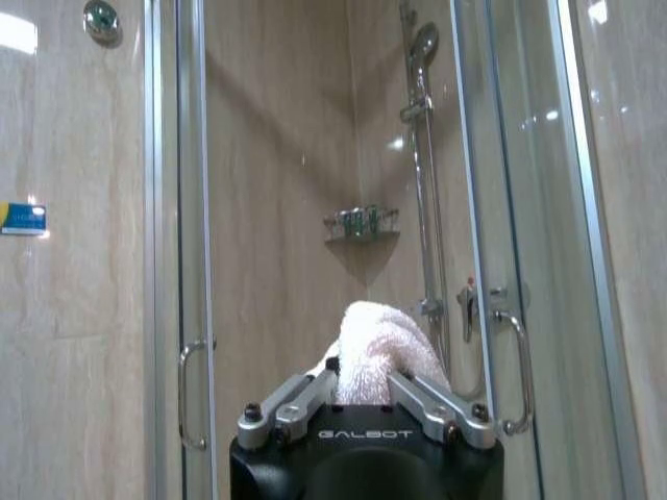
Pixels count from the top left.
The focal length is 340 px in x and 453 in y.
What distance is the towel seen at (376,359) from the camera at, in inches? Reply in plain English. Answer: It's about 6.9 inches away.
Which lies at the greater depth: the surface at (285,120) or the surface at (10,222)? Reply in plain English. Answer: Farther: the surface at (285,120)
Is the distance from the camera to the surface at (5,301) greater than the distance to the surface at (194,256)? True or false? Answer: True
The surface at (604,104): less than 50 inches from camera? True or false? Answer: True
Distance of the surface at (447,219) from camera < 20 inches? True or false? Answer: False
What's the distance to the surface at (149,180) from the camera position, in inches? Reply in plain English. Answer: Approximately 41.2 inches.
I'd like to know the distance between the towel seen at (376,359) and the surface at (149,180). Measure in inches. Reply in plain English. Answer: The distance is about 42.5 inches.
